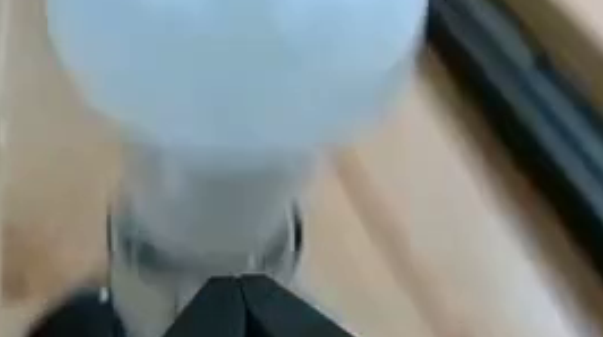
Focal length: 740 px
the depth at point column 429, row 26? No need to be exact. Approx. 0.36 m
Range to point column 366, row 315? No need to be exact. Approx. 0.24 m
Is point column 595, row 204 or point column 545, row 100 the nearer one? Point column 595, row 204
